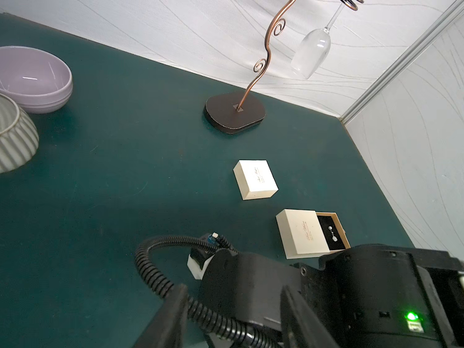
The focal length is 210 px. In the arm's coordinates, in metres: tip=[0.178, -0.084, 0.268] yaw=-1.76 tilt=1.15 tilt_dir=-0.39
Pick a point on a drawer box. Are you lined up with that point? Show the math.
Drawer box: pixel (301, 234)
Where the gripper would land if lowered vertically: (159, 330)
Error right in the image ~ 0.247 m
Error up in the image ~ 0.156 m
Image right, in the arm's axes = (cos(yaw), sin(yaw)) = (cos(-1.76), sin(-1.76)) = (-0.188, -0.982)
Image up, in the arm's axes = (-sin(yaw), cos(yaw)) = (0.982, -0.188)
Move = error right * image right + error up * image up = 0.247 * (-0.188, -0.982) + 0.156 * (0.982, -0.188) = (0.107, -0.272) m
Goal = tip + move = (0.178, -0.084) + (0.107, -0.272) = (0.285, -0.356) m
Distance to move = sqrt(0.107**2 + (-0.272)**2) = 0.292 m
Lined up (within 0.02 m)? 0.292 >= 0.02, so no
